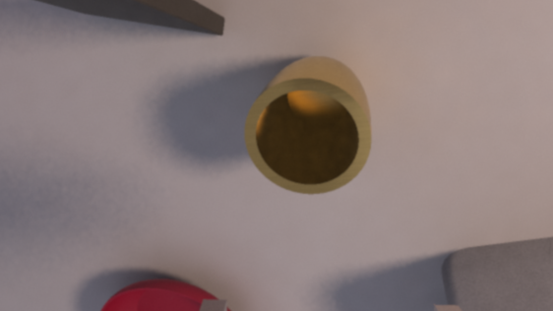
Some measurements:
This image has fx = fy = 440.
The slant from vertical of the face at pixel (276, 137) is 4°.
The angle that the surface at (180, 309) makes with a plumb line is 90°.
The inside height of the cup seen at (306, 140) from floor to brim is 2 in.
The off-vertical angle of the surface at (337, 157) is 2°.
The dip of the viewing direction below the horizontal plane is 60°.
